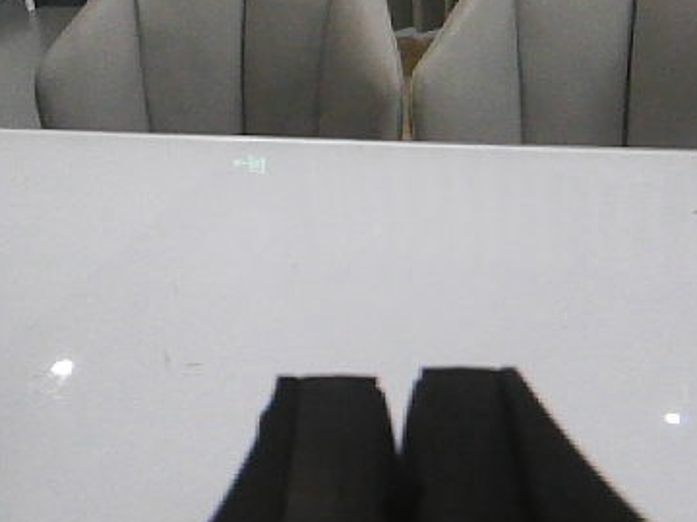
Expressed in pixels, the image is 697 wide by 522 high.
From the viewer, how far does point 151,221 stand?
0.809 meters

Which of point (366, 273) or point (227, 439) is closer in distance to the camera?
point (227, 439)

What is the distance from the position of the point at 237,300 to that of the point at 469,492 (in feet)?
1.888

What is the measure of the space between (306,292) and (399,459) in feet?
1.838

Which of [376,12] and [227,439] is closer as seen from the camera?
[227,439]

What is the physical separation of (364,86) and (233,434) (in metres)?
0.664

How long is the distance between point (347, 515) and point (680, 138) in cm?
108.9

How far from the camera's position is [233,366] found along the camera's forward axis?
0.601 m

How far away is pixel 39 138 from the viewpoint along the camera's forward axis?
1.020 meters

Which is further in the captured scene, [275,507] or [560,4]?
[560,4]

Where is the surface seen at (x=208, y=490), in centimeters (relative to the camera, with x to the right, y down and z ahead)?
(-7.2, 11.7, 50.4)

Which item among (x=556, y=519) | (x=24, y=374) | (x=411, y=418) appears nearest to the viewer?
(x=556, y=519)

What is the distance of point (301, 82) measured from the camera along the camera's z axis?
4.000ft

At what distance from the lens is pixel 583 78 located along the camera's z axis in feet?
3.711

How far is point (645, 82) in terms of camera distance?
1.114 metres

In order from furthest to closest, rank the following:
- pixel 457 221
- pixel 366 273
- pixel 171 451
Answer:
pixel 457 221 → pixel 366 273 → pixel 171 451

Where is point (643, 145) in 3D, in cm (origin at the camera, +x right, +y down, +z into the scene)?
(35.6, -13.9, 113.4)

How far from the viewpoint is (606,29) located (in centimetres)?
111.9

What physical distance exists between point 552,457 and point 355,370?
478mm

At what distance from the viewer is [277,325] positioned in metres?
0.642

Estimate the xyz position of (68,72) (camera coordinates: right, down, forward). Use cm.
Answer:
(-35.6, -24.1, 121.4)

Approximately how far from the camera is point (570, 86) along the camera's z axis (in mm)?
1134

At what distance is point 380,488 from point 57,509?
433 mm
